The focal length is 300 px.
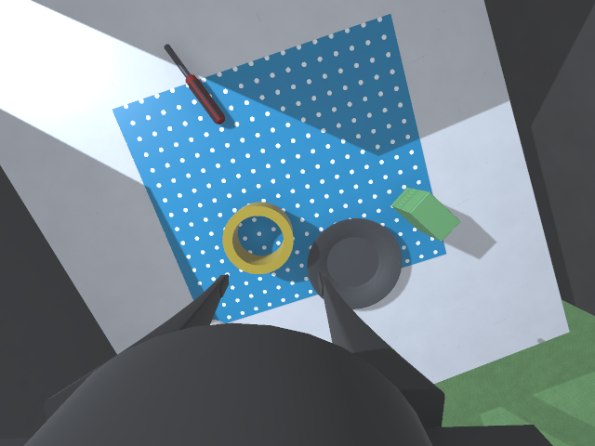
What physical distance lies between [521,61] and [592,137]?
0.548ft

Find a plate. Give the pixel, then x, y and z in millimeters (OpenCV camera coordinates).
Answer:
(356, 261), at (99, 65, 494)

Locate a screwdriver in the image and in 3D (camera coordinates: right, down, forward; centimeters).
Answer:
(198,89), at (-14.2, -19.1, 42.3)

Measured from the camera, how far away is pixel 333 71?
440 mm

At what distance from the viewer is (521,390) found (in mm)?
1663

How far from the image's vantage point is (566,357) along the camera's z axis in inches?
64.16

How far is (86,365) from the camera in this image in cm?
66.7

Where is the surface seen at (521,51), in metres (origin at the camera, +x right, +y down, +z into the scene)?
(0.368, -0.282, 0.486)

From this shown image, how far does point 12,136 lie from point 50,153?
0.058m

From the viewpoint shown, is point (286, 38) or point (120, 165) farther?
point (120, 165)

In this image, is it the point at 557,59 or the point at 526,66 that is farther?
the point at 526,66

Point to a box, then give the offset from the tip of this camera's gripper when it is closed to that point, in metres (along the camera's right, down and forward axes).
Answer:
[426,213], offset (0.190, -0.043, 0.246)

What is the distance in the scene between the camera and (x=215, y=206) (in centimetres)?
47.4

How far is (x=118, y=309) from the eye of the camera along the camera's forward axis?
503 millimetres

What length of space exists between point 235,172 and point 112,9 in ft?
0.916

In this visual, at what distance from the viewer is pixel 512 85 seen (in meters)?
0.528

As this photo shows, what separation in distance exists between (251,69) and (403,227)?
0.343 metres

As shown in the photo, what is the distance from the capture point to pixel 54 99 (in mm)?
437

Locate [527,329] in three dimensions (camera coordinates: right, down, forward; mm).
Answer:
(417, 193, 534)
